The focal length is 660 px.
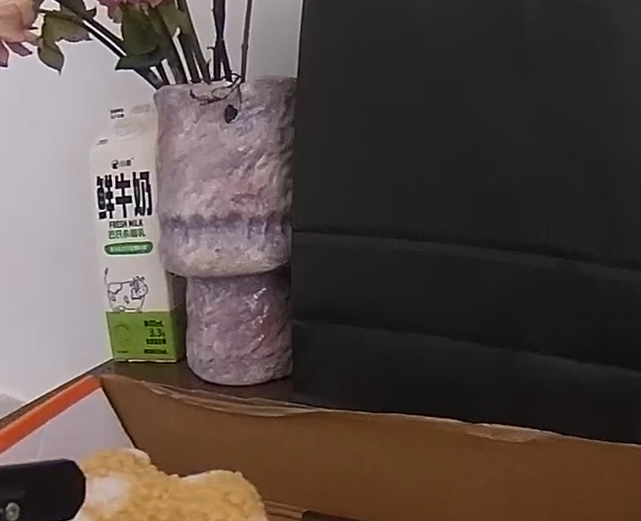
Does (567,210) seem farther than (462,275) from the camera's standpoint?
No

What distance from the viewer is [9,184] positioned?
31.79 inches

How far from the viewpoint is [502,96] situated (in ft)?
1.24

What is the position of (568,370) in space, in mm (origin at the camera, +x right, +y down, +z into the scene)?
(150, 65, 378)

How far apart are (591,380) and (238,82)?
0.31 meters

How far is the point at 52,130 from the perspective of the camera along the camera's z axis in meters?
0.74

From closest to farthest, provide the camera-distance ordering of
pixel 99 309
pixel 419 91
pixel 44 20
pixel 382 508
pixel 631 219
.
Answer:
1. pixel 382 508
2. pixel 631 219
3. pixel 419 91
4. pixel 44 20
5. pixel 99 309

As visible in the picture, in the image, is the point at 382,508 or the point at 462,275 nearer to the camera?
the point at 382,508

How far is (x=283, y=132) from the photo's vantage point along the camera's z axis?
48.8 cm

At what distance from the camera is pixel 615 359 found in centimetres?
36.0

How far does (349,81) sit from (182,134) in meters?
0.13

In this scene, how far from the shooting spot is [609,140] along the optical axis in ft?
1.12

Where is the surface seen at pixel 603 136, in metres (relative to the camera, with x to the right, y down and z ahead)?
(0.152, -0.075, 0.343)

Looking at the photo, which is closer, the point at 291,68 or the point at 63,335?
the point at 291,68

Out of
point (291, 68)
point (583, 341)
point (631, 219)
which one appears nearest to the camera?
point (631, 219)

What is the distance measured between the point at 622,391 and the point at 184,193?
0.33 m

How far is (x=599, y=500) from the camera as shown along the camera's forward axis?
26.5cm

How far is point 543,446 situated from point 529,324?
128 millimetres

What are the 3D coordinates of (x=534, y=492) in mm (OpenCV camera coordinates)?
(97, 105, 277)

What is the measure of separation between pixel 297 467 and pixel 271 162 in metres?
0.24

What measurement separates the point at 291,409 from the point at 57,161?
55.7 centimetres

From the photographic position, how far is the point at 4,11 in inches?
17.32

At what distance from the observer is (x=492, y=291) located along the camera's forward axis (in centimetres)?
39.8
